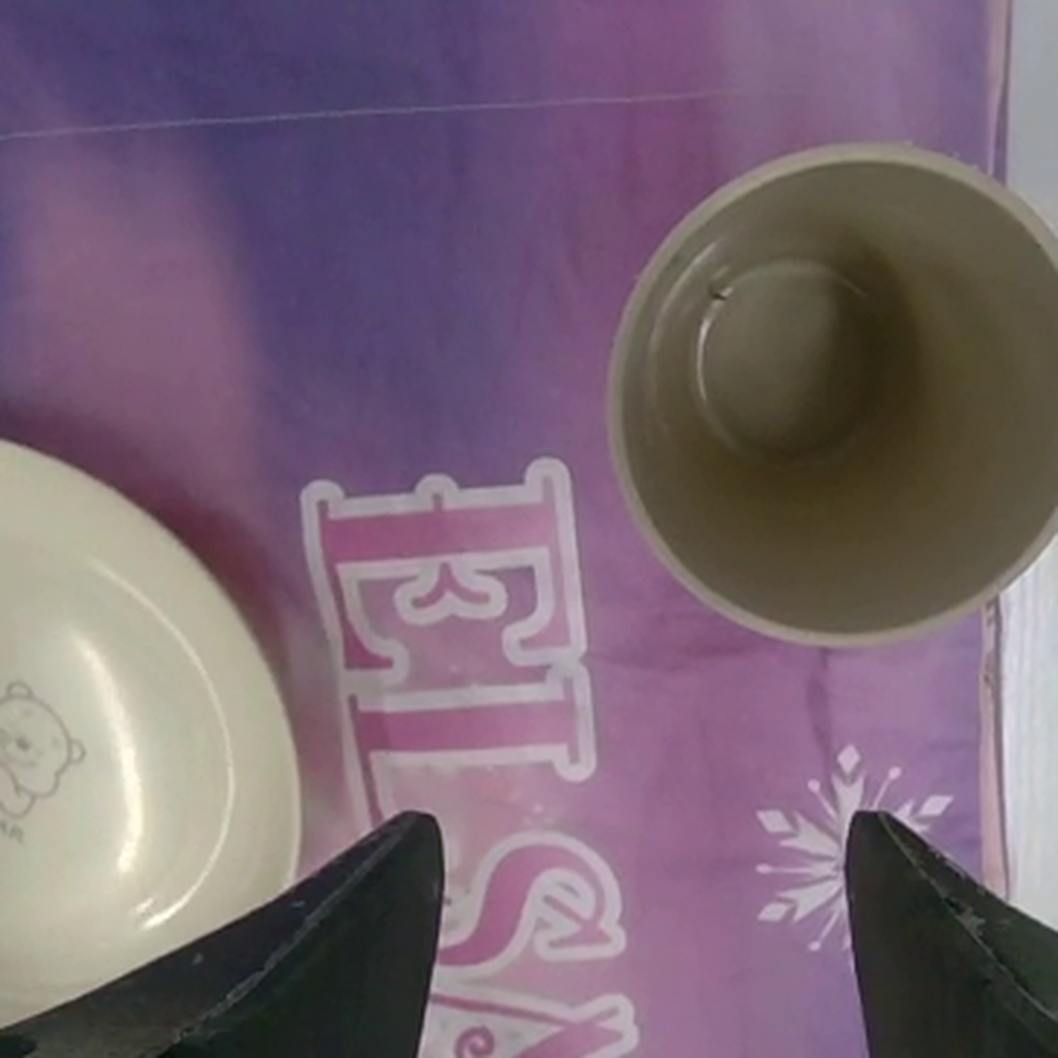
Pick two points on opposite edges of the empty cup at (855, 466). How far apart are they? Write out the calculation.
Real size ≈ 8.6 cm
Edge pixels: (855, 146), (855, 640)
Size in the image = 640 - 146 = 494 px
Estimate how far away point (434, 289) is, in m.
0.312
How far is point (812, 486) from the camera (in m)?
0.310
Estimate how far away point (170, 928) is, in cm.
37.0
